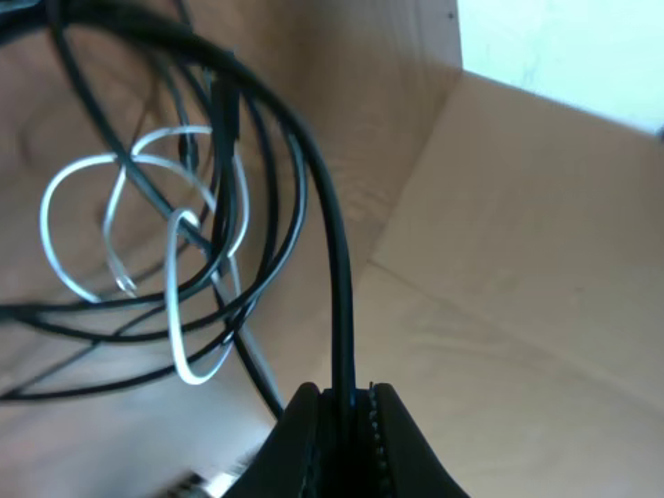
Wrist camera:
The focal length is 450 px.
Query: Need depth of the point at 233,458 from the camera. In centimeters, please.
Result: 72.2 centimeters
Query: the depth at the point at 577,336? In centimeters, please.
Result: 76.0 centimeters
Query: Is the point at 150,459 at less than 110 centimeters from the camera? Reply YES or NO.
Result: YES
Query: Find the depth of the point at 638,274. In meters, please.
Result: 0.729 meters
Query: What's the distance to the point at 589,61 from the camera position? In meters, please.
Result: 0.634 meters
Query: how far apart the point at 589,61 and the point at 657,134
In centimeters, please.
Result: 21.5 centimeters
